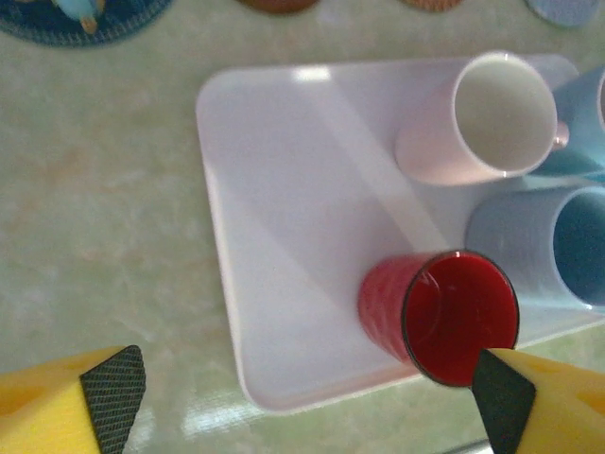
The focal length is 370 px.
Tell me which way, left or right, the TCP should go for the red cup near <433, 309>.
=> right
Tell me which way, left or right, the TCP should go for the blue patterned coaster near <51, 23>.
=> left
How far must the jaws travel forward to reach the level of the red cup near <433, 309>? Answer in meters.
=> 0.175 m
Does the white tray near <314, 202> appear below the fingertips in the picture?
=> no
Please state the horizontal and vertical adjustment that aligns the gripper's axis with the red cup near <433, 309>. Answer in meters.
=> right: 0.107 m, down: 0.144 m
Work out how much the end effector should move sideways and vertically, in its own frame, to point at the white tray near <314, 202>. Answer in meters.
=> right: 0.005 m, down: 0.061 m
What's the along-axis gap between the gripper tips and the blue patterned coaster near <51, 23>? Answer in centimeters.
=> 23.7 cm
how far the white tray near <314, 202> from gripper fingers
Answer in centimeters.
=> 22.0 cm
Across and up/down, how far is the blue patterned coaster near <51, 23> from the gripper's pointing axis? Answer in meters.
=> left: 0.190 m, up: 0.071 m
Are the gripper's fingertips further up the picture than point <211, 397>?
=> yes
